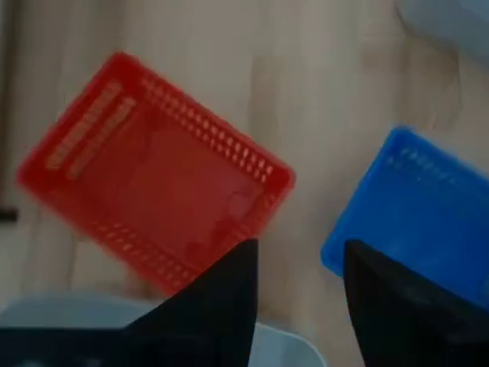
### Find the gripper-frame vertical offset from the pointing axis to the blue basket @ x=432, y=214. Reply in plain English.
You'd move 6.8 cm down.

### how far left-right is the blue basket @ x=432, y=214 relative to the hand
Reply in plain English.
About 12.2 cm right, I think.

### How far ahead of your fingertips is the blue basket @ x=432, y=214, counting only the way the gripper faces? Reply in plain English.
19.5 cm forward.

